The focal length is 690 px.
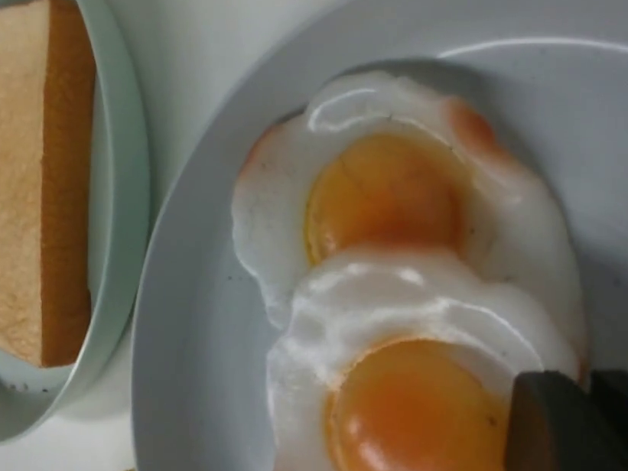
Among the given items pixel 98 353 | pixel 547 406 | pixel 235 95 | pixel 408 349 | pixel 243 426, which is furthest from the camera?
pixel 98 353

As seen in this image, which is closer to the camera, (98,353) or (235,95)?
(235,95)

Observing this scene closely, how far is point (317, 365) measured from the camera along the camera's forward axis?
0.471 ft

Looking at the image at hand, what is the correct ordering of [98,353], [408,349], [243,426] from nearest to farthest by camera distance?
1. [408,349]
2. [243,426]
3. [98,353]

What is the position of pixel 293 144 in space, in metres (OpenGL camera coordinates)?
(-0.005, 0.021, -0.164)

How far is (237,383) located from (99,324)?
0.161 ft

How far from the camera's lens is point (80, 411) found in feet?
0.81

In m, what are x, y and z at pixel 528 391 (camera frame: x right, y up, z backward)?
(0.031, -0.023, -0.102)

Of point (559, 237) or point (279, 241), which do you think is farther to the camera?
point (279, 241)

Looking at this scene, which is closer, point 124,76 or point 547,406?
point 547,406

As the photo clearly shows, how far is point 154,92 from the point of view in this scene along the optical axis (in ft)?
0.70

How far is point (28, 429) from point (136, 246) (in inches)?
2.93

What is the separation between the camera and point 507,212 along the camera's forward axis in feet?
0.44

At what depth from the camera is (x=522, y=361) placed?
0.12 metres

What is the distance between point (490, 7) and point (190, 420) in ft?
0.43

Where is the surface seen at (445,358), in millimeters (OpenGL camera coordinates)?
(24, -23, -128)

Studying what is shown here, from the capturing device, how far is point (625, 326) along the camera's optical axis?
0.13 m

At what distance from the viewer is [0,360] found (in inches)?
10.86

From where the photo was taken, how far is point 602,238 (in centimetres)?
13.0

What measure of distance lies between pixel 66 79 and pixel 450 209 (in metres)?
0.14

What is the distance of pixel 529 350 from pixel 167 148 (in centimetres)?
12.8

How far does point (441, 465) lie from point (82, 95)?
0.17m

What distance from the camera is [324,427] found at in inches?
5.57
